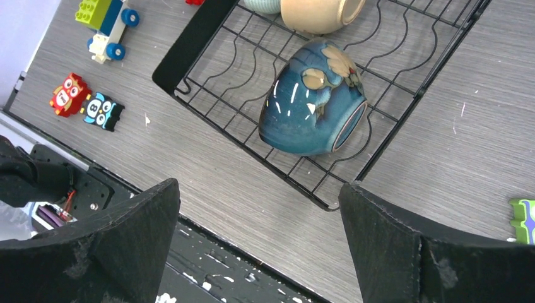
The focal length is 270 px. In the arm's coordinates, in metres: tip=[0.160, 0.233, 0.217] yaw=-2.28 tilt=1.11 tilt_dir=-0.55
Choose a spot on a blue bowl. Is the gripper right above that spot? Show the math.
Blue bowl: pixel (317, 104)
Where the gripper would land: (311, 202)
Gap right in the image: about 0.026 m
Gap up in the image: about 0.077 m
Image right, in the arm's axes = (cos(yaw), sin(yaw)) = (cos(-2.28), sin(-2.28)) = (-0.651, -0.759)
Image up, in the arm's axes = (-sin(yaw), cos(yaw)) = (0.759, -0.651)
Move = gap right * image right + gap up * image up = 0.026 * (-0.651, -0.759) + 0.077 * (0.759, -0.651) = (0.042, -0.070) m
New position = tip + move = (0.160, 0.233) + (0.042, -0.070) = (0.202, 0.163) m
Distance to move = sqrt(0.042^2 + (-0.070)^2) = 0.082 m
Lined up (within 0.02 m)? 0.082 >= 0.02, so no
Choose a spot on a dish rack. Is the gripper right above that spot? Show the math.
Dish rack: pixel (235, 47)
Where the gripper would land: (311, 202)
Gap right in the image: about -0.100 m
Gap up in the image: about 0.227 m
Image right, in the arm's axes = (cos(yaw), sin(yaw)) = (cos(-2.28), sin(-2.28)) = (-0.651, -0.759)
Image up, in the arm's axes = (-sin(yaw), cos(yaw)) = (0.759, -0.651)
Move = gap right * image right + gap up * image up = -0.100 * (-0.651, -0.759) + 0.227 * (0.759, -0.651) = (0.237, -0.072) m
New position = tip + move = (0.160, 0.233) + (0.237, -0.072) = (0.397, 0.161) m
Distance to move = sqrt(0.237^2 + (-0.072)^2) = 0.248 m
Lined up (within 0.02 m)? 0.248 >= 0.02, so no
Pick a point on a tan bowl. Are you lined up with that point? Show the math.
Tan bowl: pixel (317, 17)
Where the gripper would land: (311, 202)
Gap right in the image: about 0.027 m
Gap up in the image: about 0.193 m
Image right, in the arm's axes = (cos(yaw), sin(yaw)) = (cos(-2.28), sin(-2.28)) = (-0.651, -0.759)
Image up, in the arm's axes = (-sin(yaw), cos(yaw)) = (0.759, -0.651)
Move = gap right * image right + gap up * image up = 0.027 * (-0.651, -0.759) + 0.193 * (0.759, -0.651) = (0.129, -0.146) m
New position = tip + move = (0.160, 0.233) + (0.129, -0.146) = (0.289, 0.087) m
Distance to move = sqrt(0.129^2 + (-0.146)^2) = 0.195 m
Lined up (within 0.02 m)? 0.195 >= 0.02, so no
